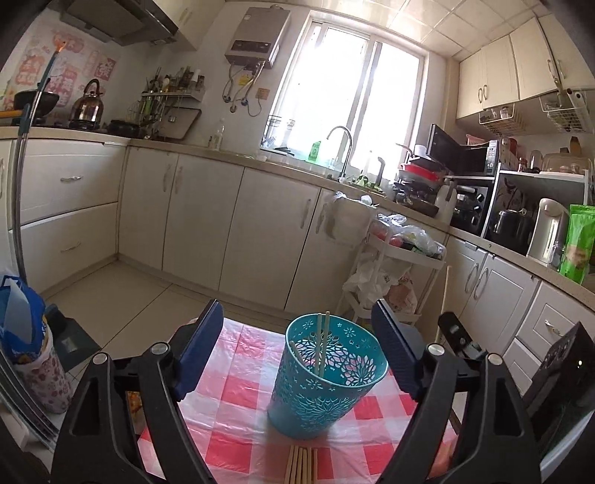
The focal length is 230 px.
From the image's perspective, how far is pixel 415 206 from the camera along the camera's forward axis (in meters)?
1.072

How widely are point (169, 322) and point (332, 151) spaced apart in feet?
4.846

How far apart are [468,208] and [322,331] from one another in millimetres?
1317

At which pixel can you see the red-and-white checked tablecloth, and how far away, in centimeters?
(238,395), 28.6 centimeters

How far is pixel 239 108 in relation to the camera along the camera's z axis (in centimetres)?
140.6

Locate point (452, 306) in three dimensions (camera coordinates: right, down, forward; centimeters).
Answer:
(74.6, 30.7, 87.6)

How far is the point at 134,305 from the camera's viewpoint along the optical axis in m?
0.897

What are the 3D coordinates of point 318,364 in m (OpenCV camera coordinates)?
(0.031, 0.168, 0.282)

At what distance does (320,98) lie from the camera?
1.486 metres

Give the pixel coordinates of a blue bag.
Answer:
(22, 320)

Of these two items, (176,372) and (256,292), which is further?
(256,292)

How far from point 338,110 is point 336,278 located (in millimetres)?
1238

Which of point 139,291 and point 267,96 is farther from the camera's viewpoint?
point 267,96

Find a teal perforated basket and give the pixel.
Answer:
(327, 378)

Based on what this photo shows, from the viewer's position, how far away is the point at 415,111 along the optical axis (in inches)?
57.33

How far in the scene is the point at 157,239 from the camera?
111.1 centimetres

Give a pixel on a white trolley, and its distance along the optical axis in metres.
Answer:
(402, 268), 0.847 metres

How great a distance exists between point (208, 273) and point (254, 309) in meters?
0.324

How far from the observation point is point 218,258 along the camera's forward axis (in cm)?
113.3

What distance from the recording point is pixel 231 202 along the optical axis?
1055mm
